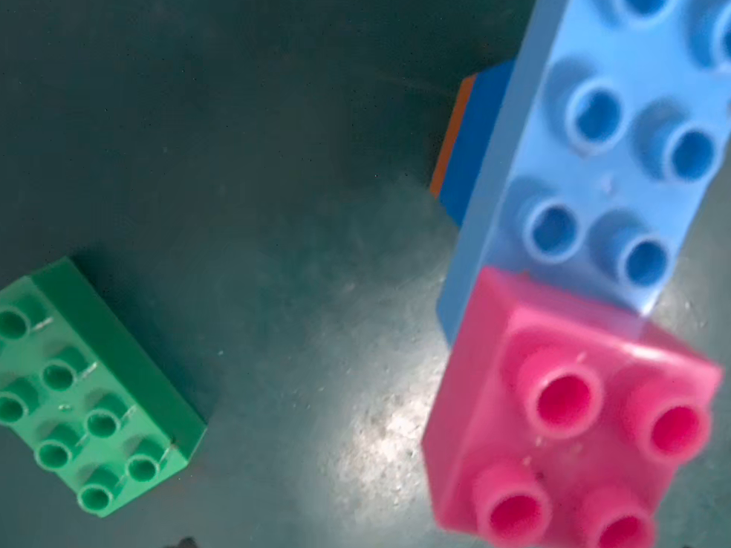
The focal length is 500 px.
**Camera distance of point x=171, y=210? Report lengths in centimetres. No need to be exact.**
~15 cm

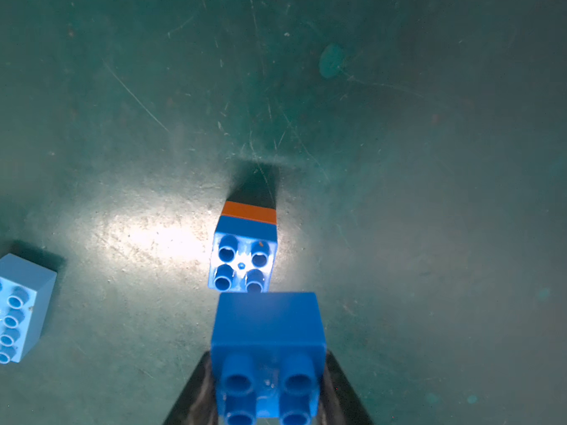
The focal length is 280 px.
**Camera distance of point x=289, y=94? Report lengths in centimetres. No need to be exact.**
~15 cm

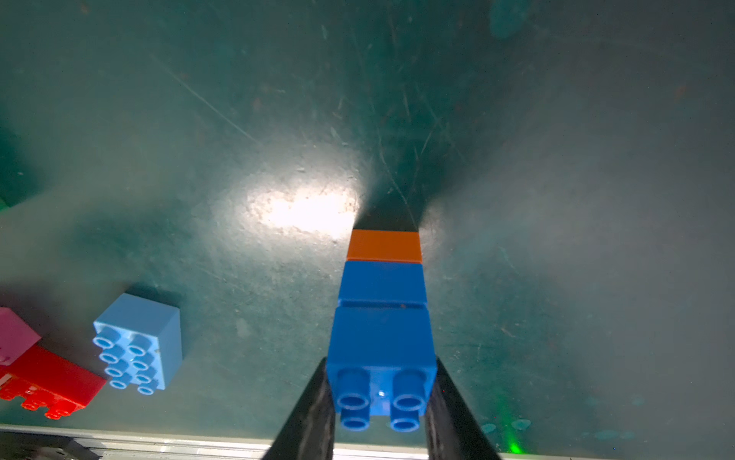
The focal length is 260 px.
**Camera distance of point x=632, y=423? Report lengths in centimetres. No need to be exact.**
~21 cm

